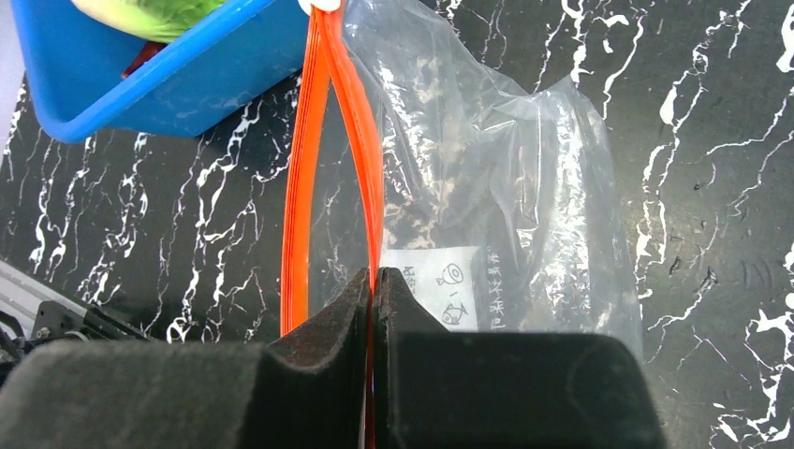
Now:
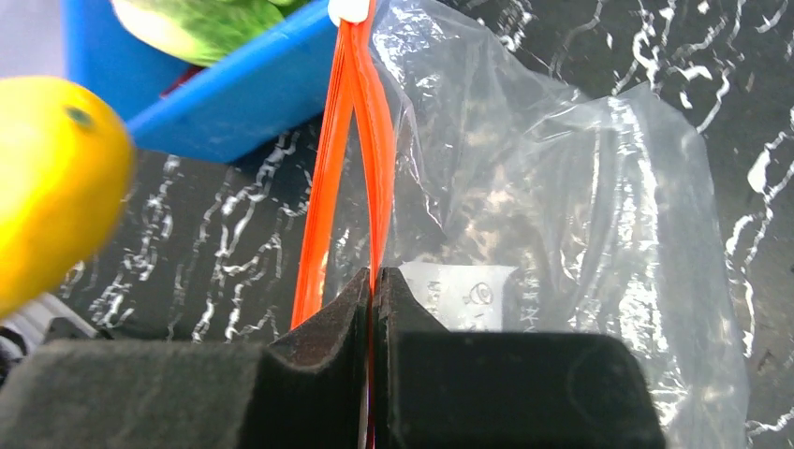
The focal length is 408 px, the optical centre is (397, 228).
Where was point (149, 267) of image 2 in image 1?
[130, 243]
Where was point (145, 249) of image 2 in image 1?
[125, 227]
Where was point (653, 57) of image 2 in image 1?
[579, 9]
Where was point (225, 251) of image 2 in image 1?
[204, 221]
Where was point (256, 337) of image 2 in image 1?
[242, 296]
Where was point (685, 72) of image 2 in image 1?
[607, 20]
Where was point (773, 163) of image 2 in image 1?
[679, 97]
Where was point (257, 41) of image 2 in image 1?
[212, 15]
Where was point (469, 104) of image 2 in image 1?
[419, 63]
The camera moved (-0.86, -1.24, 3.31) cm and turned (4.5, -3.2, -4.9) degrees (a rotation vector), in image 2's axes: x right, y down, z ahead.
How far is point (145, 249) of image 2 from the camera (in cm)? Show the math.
Match in image 1: (125, 227)
Lens distortion: small
Corrected for the turn = (125, 227) rotated by (-4.5, 3.2, 4.9) degrees = (156, 237)
Disparity in y = 237 − 249 = -12 px
Pixels from centre = 237 − 228 = 9 px
Depth = (focal length × move down − pixels from centre × move ahead) ÷ disparity = (408 × (-1.24) − 9 × 3.31) ÷ (-12) = (-505.92 − 29.79) ÷ (-12) = -535.71 ÷ (-12) = 44.6 cm
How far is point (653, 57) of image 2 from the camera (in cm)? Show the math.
Match in image 1: (579, 9)
Lens distortion: small
Corrected for the turn = (579, 9) rotated by (-4.5, 3.2, 4.9) degrees = (616, 60)
Disparity in x = 616 − 653 = -37 px
Pixels from centre = 616 − 397 = 219 px
Depth = (focal length × move right − pixels from centre × move ahead) ÷ disparity = (408 × (-0.86) − 219 × 3.31) ÷ (-37) = (-350.88 − 724.89) ÷ (-37) = -1075.77 ÷ (-37) = 29.1 cm
